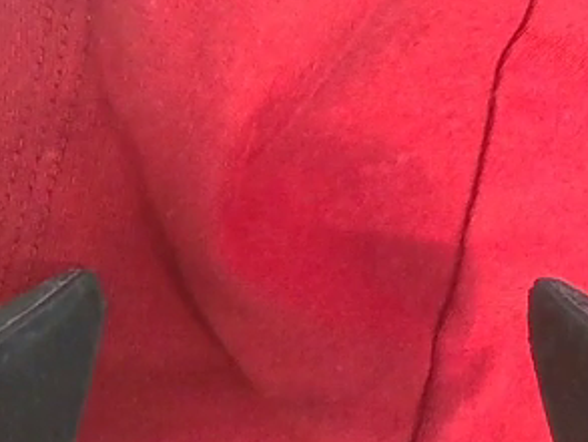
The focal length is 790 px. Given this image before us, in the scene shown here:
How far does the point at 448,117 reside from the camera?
16.2 centimetres

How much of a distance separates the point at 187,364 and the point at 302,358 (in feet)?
0.074

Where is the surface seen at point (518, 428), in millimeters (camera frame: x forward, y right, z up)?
(179, 51, -47)

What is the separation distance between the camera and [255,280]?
0.497 ft

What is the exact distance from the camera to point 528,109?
0.549 ft

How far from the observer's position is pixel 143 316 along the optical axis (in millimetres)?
151

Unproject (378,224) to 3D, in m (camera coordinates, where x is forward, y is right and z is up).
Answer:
(0.161, 0.017, -0.001)

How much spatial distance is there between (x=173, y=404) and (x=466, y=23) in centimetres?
9.7

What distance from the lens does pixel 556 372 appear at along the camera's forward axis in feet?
0.434

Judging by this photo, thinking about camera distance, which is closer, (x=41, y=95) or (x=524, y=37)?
(x=41, y=95)

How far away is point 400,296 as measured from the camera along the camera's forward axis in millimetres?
166

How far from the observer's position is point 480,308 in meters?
0.171

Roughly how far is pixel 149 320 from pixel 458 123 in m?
0.074

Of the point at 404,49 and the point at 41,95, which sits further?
the point at 404,49

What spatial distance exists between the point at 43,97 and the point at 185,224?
1.31 inches

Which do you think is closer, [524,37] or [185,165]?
[185,165]

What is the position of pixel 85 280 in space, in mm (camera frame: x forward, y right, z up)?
(145, -38, -11)

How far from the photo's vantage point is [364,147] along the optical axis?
0.512 ft

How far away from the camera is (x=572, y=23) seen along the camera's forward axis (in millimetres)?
168

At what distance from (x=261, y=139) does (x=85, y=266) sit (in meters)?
0.040

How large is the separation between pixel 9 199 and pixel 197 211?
0.033 metres
